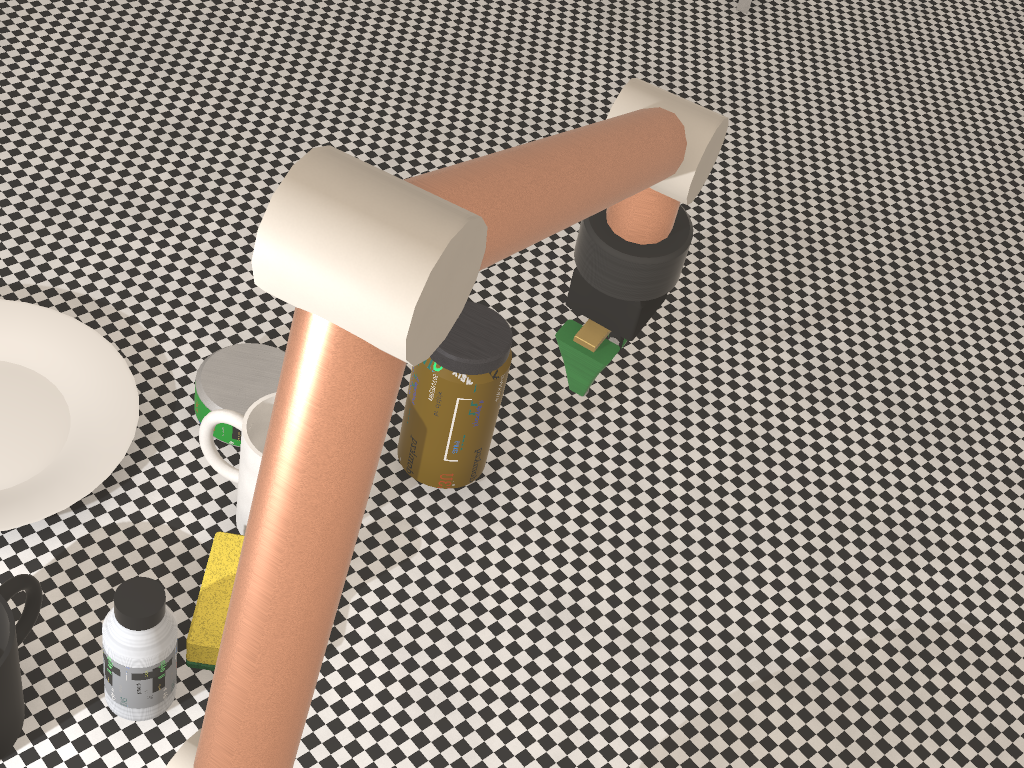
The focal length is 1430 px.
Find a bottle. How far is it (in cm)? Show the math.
Position in the image: (140, 651)
Endpoints: (103, 649), (176, 649)
Span in the image = 176 - 103 = 73 px
Real span: about 4.3 cm
Depth = focal length * real span / span in the image = 1430 * 4.3 / 73 = 84.2 cm
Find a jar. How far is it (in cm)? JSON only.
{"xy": [456, 401], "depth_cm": 101.2}
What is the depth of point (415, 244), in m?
0.489
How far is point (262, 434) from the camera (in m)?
1.010
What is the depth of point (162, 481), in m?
1.044
